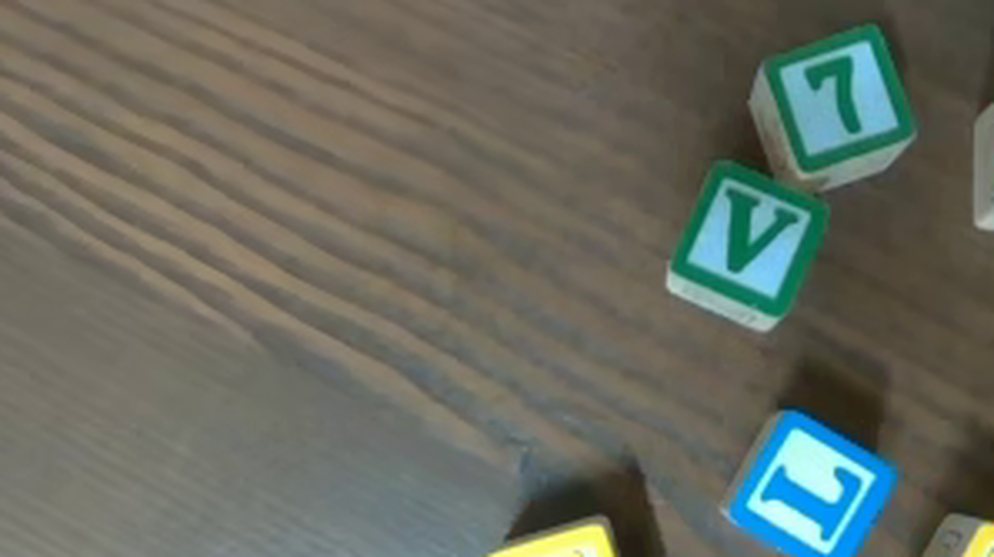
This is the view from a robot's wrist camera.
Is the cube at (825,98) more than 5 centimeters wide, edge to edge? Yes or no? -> No.
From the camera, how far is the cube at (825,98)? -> 0.258 meters.
